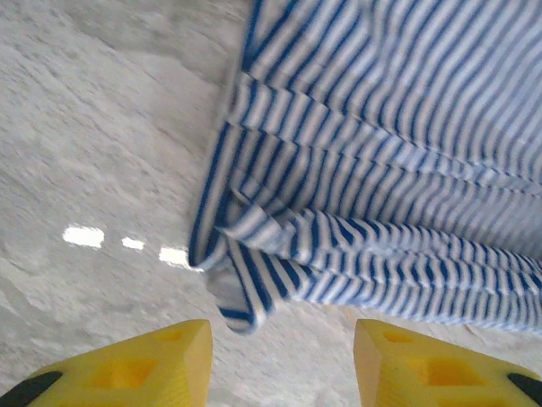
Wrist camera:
Is point (506, 21) at a shallower depth than point (205, 331)? (Y/N)
Answer: N
Where along the depth axis is point (275, 91), counting from the camera (centimeters)?
Answer: 16.5 centimetres
How far is point (127, 151) from where the picture was taken (centimeters)?
Answer: 16.1 centimetres
what depth is point (39, 36) at
Answer in centimeters.
Answer: 13.8 centimetres
Estimate the distance from the camera to point (43, 284). Answer in centimeters.
Answer: 17.6 centimetres
From point (43, 284), how far is point (127, 151) (centimeters)?
Answer: 8.2 centimetres
